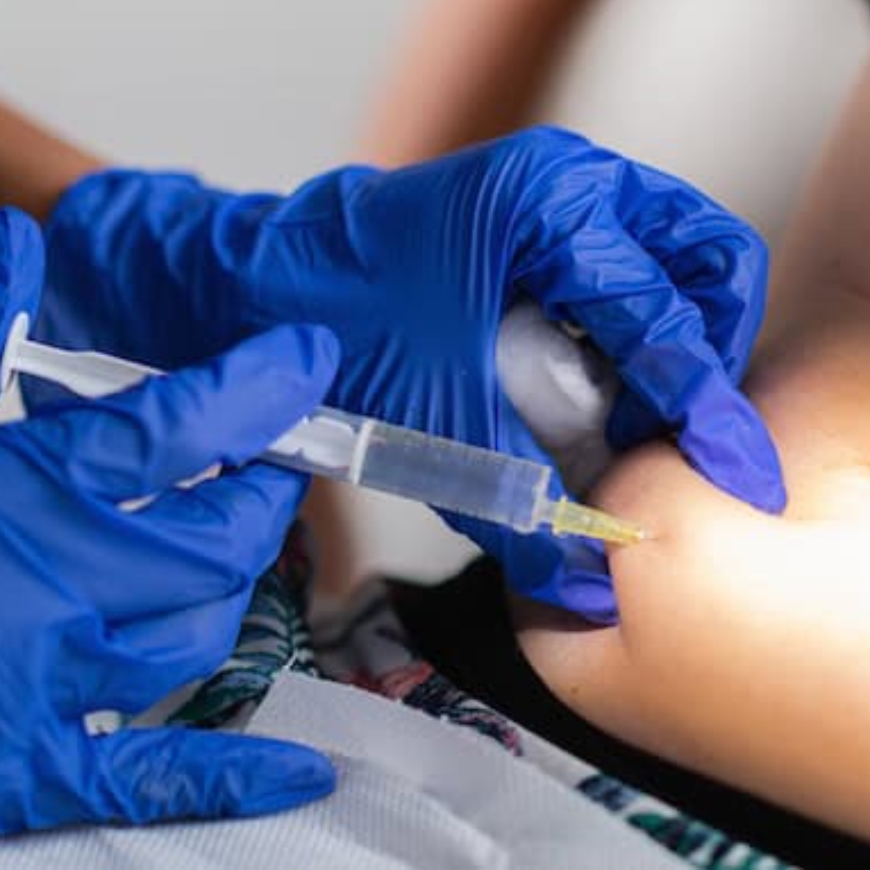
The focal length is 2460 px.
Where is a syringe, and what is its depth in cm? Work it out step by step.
Position in the image: (360, 450)
Edges: (5, 350), (646, 537)
Span in the image = √((646 − 5)² + (537 − 350)²) = 668 px
Physical span ≈ 11.8 cm
Distance from the camera = focal length × physical span ÷ span in the image = 2460 × 11.8 ÷ 668 = 43.5 cm
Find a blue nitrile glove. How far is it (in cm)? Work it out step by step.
Position in the image: (448, 300)
Edges: (46, 232), (748, 348)
Span in the image = √((748 − 46)² + (348 − 232)²) = 712 px
Physical span ≈ 13.5 cm
Distance from the camera = focal length × physical span ÷ span in the image = 2460 × 13.5 ÷ 712 = 46.6 cm
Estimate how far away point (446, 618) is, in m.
0.472
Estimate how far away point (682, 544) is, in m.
0.430
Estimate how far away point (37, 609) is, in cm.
41.3
